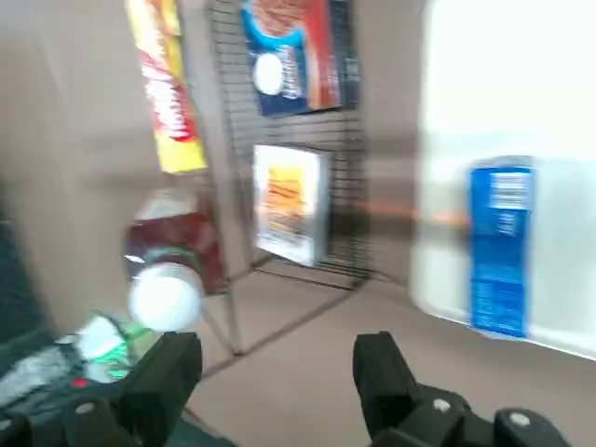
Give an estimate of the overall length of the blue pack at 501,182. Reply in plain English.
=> close to 18.3 cm
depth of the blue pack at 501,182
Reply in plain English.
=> About 32.6 cm.
